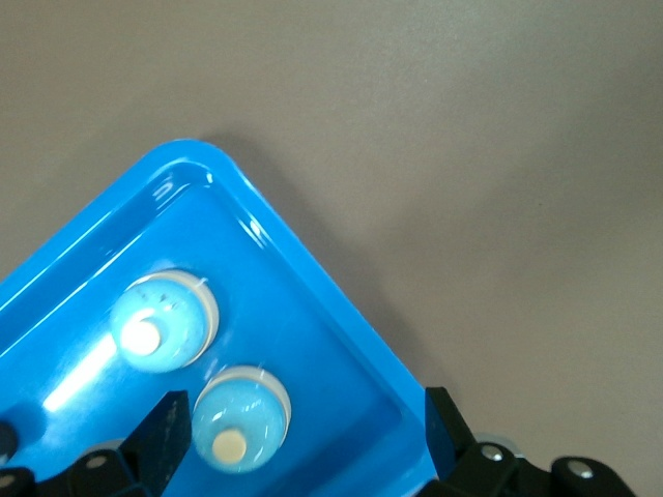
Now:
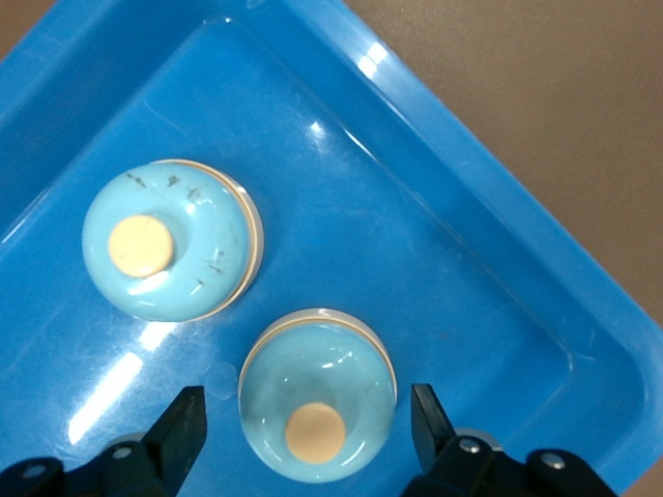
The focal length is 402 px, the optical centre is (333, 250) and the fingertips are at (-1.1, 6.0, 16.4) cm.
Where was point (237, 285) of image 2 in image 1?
[197, 353]
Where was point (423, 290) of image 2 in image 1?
[314, 362]
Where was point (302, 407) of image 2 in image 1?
[223, 431]
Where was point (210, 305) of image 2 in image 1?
[180, 365]
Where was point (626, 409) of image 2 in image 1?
[419, 450]
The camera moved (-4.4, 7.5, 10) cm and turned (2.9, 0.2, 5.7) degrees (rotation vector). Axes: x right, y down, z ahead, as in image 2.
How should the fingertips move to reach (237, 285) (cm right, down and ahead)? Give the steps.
In image 1: (197, 353)
Lens distortion: small
Without the rotation = (197, 353) rotated by (-2.9, -0.2, -5.7) degrees = (205, 388)
Parallax in y = 388 − 285 = 103 px
Pixels from centre = 388 − 250 = 138 px
Depth = (focal length × move down − pixels from centre × move ahead) / parallax = (402 × 7.5 − 138 × 10) / 103 = (3015 − 1380) / 103 = 1635 / 103 = 15.9 cm
Right of the camera = (x − centre x) × depth / focal length = (237 − 333) × 15.9 / 402 = -3.8 cm
Down from the camera = (y − centre y) × depth / focal length = (285 − 250) × 15.9 / 402 = 1.4 cm
Offset = (right, down, depth) − fingertips = (-3.8, 1.4, 15.9) − (-1.1, 6.0, 16.4) = (-2.7, -4.6, -0.5) cm
Between the fingers? no
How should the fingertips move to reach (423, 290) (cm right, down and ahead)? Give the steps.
In image 1: (314, 362)
Lens distortion: small
Without the rotation = (314, 362) rotated by (-2.9, -0.2, -5.7) degrees = (325, 386)
Parallax in x = 325 − 423 = -98 px
Pixels from centre = 325 − 333 = -8 px
Depth = (focal length × move right − pixels from centre × move ahead) / parallax = (402 × (-4.4) − (-8) × 10) / (-98) = (-1768.8 − (-80)) / (-98) = -1688.8 / (-98) = 17.2 cm
Right of the camera = (x − centre x) × depth / focal length = (423 − 333) × 17.2 / 402 = 3.9 cm
Down from the camera = (y − centre y) × depth / focal length = (290 − 250) × 17.2 / 402 = 1.7 cm
Offset = (right, down, depth) − fingertips = (3.9, 1.7, 17.2) − (-1.1, 6.0, 16.4) = (5.0, -4.3, 0.8) cm
Between the fingers? no
